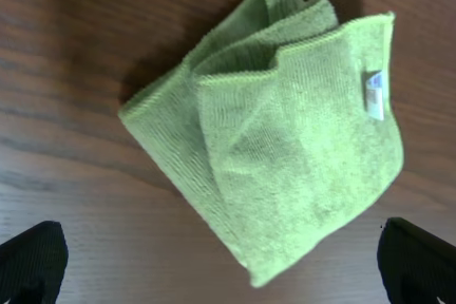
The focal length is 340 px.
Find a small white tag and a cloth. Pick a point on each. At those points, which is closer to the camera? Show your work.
Small white tag: pixel (374, 83), depth ~ 20.7 cm
Cloth: pixel (251, 125), depth ~ 18.1 cm
Comparison: 18.1 < 20.7
Closer: cloth
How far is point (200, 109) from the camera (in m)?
0.166
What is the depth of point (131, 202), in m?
0.200
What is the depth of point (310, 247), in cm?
21.8
